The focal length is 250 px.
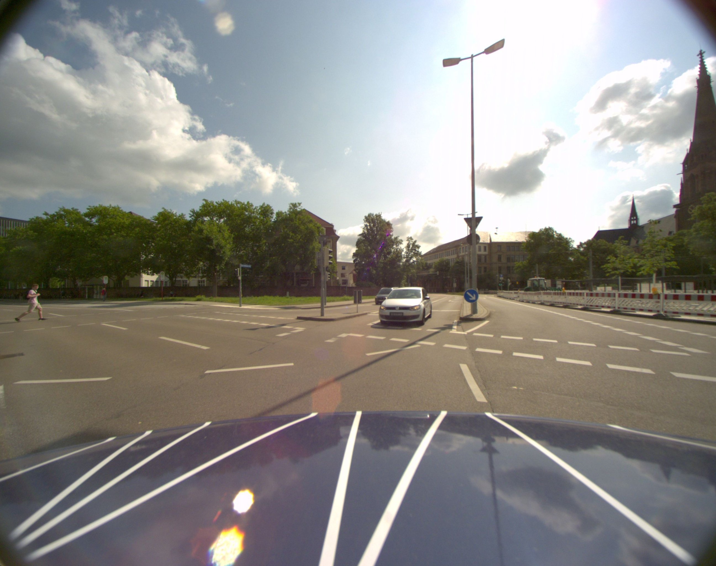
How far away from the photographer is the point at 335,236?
2583 inches

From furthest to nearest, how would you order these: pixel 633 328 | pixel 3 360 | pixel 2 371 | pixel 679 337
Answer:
pixel 633 328 > pixel 679 337 > pixel 3 360 > pixel 2 371

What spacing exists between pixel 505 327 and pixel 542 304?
16797 millimetres

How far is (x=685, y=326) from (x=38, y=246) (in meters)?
79.3

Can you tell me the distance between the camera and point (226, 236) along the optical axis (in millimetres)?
33664

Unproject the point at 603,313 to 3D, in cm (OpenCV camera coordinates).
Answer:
(1387, 156, 1425)

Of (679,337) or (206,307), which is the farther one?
(206,307)

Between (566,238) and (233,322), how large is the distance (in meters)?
93.1

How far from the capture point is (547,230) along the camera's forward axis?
253ft

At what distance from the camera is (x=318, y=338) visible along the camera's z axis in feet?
25.6

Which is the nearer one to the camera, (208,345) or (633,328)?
(208,345)

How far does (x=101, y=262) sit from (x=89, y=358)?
55875mm

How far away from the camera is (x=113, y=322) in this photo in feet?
41.3

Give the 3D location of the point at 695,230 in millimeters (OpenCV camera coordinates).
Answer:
(66315, -10830, 49547)

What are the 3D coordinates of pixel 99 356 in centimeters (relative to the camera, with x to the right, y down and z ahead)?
(-643, 175, 622)

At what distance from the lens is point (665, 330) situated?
28.1ft

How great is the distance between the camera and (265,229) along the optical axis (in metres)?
48.1

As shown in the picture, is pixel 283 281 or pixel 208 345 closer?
pixel 208 345

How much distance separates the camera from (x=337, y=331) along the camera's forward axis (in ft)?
28.7

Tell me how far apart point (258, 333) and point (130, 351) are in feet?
10.9

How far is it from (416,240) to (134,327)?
2408 inches

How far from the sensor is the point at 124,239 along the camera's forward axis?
147ft

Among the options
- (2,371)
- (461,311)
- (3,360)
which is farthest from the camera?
(461,311)
